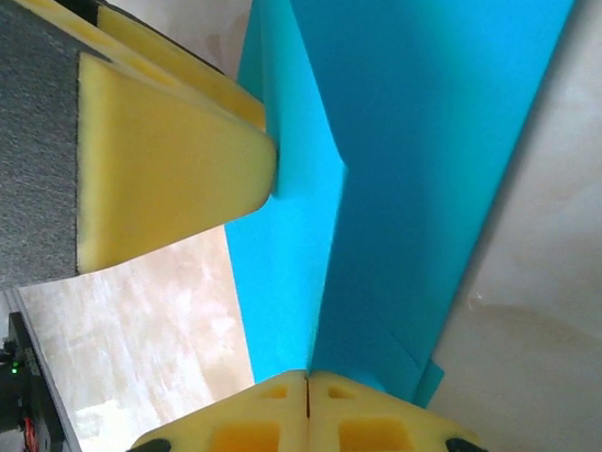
Input: Estimate the distance from the camera to the point at <527, 267>. (Unit: centimeters) Tell me briefly.
Output: I'd estimate 7.6 cm.
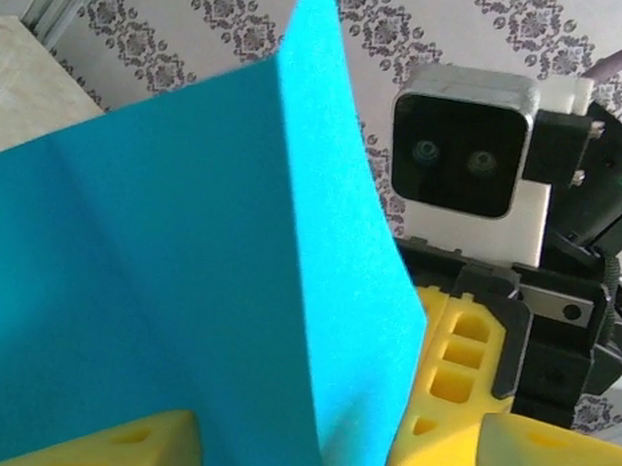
Input: Estimate the distance from the camera to the point at <204, 21>. (Unit: centimeters) Tell me briefly.
Output: I'd estimate 73.1 cm.
